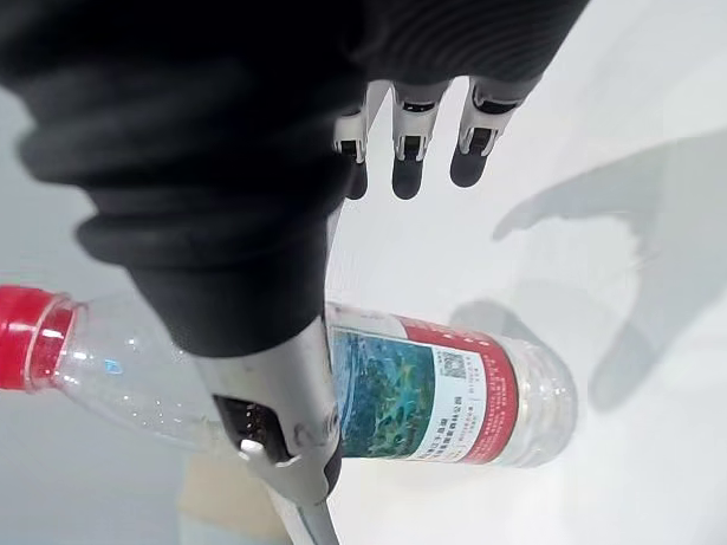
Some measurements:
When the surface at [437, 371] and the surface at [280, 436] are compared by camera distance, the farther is the surface at [437, 371].
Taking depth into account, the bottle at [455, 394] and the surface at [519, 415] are 31 mm apart.
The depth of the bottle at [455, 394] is 129 mm.
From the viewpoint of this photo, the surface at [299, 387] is 71 mm away.
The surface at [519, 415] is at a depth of 139 mm.
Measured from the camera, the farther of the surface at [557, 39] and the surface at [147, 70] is the surface at [557, 39].
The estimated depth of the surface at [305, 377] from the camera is 71 mm.
